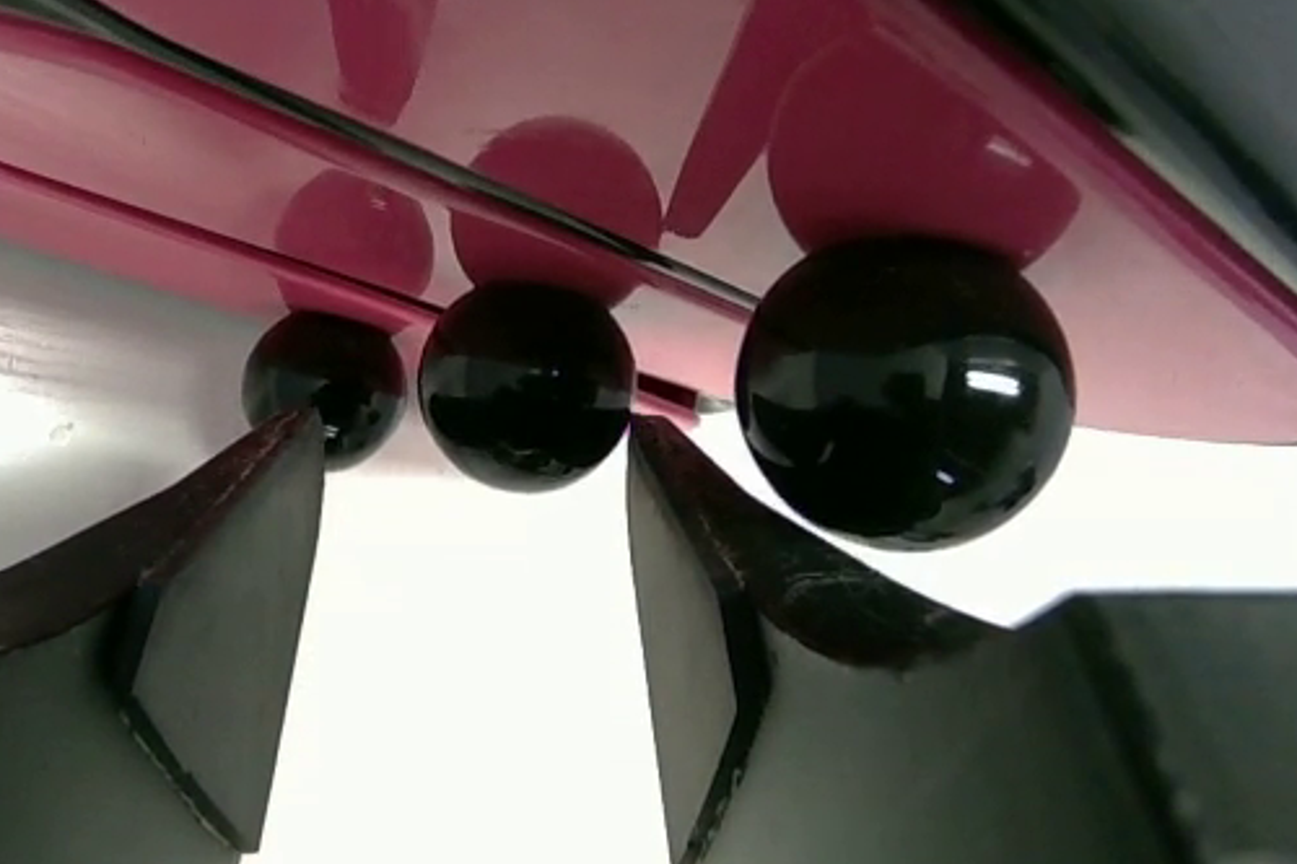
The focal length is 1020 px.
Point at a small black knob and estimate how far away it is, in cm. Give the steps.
Position in the image: (904, 382)
Endpoints: (737, 393), (1072, 393)
Span in the image = 1072 - 737 = 335 px
True span ~ 2.9 cm
Distance from the camera = focal length * true span / span in the image = 1020 * 2.9 / 335 = 8.8 cm
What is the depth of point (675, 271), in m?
0.119
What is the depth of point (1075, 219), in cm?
8.2
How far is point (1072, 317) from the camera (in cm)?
10.7
